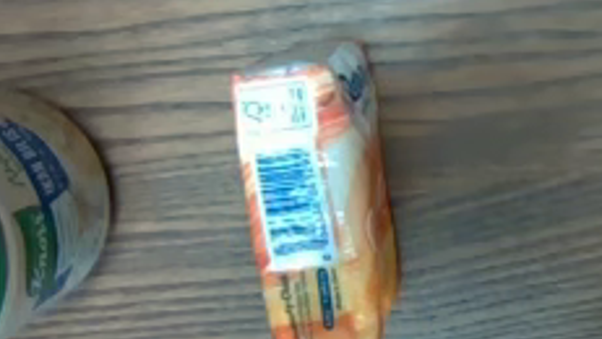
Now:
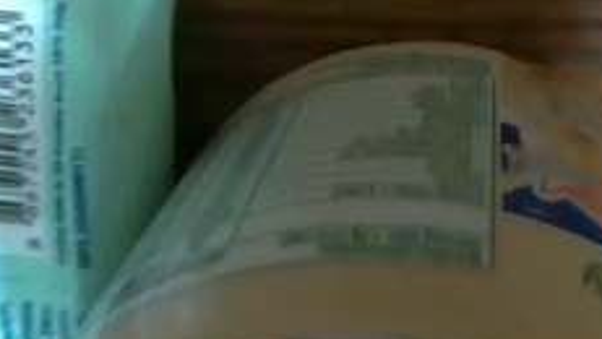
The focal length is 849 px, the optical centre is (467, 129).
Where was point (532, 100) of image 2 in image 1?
out of view
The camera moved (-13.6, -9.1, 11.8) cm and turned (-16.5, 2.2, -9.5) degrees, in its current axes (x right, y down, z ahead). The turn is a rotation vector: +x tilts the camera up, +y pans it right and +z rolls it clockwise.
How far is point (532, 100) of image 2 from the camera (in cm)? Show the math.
In image 1: out of view, so can't triangulate
Depth ≈ 9.4 cm
